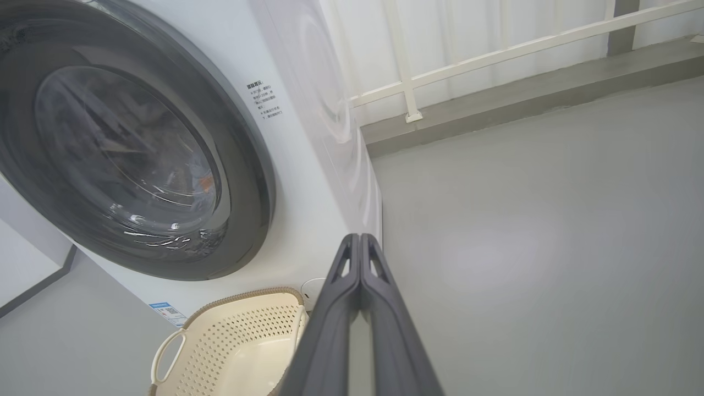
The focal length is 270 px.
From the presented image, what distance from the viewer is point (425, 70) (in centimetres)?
120.6

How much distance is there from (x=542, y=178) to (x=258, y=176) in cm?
80.0

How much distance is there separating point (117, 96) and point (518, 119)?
4.159ft

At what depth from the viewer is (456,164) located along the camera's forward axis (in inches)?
38.85

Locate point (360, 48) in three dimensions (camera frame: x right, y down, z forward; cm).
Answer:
(5.0, -75.3, 118.2)

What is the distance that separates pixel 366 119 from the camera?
1.360 metres

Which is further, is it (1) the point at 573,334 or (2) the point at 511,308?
(2) the point at 511,308

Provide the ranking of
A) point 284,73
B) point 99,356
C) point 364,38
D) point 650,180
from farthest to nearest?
point 364,38 > point 99,356 > point 650,180 > point 284,73

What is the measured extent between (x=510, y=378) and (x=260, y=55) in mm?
599

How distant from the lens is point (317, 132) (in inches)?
16.61

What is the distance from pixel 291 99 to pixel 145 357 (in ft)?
2.772

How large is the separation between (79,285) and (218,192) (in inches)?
56.40

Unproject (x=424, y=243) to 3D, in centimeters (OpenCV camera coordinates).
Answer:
(20.6, 6.6, 73.6)

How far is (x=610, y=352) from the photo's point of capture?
40.8 cm

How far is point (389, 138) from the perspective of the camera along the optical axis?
1197 millimetres

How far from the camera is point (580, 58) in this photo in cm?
113.9

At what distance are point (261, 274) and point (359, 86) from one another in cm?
104.6

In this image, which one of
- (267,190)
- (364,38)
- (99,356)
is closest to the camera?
(267,190)

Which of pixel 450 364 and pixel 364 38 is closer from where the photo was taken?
pixel 450 364

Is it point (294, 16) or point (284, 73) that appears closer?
point (284, 73)

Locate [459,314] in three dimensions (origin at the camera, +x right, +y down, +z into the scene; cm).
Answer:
(22.6, 19.5, 54.8)

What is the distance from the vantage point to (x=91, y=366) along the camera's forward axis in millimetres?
796

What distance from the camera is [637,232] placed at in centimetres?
54.4
